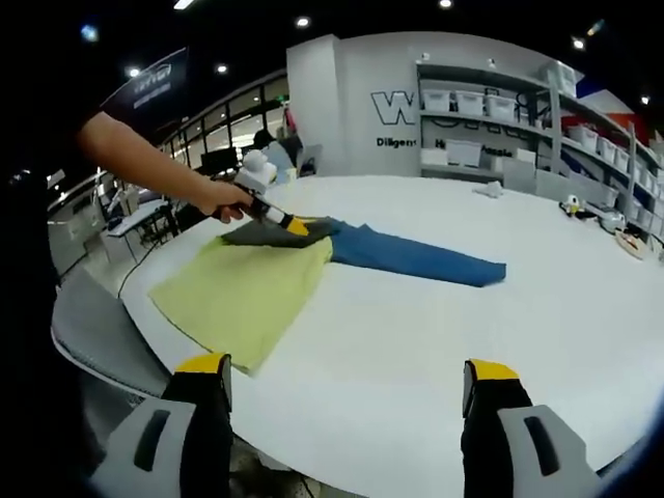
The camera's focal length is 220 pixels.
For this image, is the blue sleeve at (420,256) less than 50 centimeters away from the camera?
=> yes
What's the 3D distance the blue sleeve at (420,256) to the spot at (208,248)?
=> 50.0 centimeters
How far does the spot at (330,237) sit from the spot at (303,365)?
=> 30.0 centimeters
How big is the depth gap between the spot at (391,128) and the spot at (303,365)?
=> 211.4 centimeters
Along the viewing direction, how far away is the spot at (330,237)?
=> 46.6 centimeters
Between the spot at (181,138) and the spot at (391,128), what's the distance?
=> 559.0 centimeters
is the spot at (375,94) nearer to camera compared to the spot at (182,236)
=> no
